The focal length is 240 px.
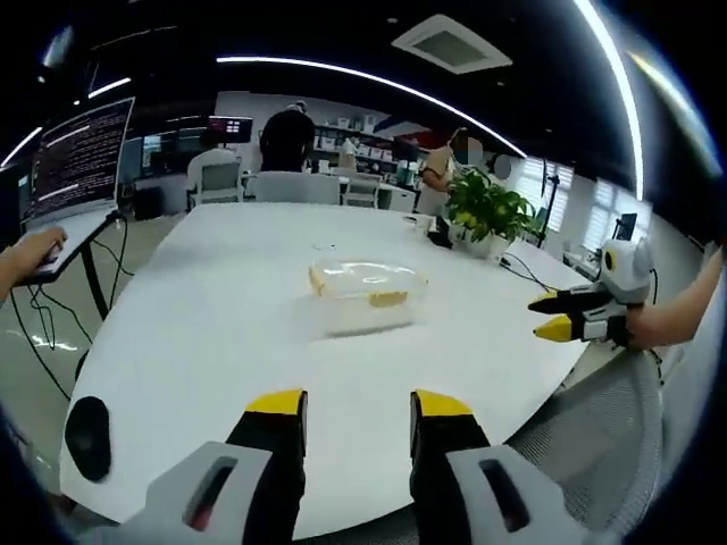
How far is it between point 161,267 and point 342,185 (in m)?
2.960

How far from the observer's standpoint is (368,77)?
322.2 cm

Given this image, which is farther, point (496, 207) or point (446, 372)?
point (496, 207)

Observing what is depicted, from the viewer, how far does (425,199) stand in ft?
5.778

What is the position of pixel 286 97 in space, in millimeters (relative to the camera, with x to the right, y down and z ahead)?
(-1733, -4464, 4345)

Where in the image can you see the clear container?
[366, 286]

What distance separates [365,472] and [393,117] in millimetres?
7088

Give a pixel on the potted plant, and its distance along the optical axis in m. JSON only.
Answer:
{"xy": [492, 212], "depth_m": 0.738}

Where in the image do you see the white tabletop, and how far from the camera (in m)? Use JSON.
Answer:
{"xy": [205, 329], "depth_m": 0.288}

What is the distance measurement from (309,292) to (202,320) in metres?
0.196

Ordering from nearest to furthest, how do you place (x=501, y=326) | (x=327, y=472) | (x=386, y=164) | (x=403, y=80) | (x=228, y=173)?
(x=327, y=472)
(x=501, y=326)
(x=228, y=173)
(x=403, y=80)
(x=386, y=164)

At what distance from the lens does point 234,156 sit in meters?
1.843

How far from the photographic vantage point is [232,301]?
36.0 centimetres

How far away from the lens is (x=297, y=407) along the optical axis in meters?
0.088

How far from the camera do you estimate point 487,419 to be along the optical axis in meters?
0.233

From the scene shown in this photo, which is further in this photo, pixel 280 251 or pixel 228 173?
pixel 228 173

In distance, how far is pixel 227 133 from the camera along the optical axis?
239.4cm

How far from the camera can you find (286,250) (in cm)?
58.0

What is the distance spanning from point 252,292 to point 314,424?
264 mm

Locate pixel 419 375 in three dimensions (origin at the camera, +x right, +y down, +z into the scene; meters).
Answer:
(0.081, 0.124, 0.293)
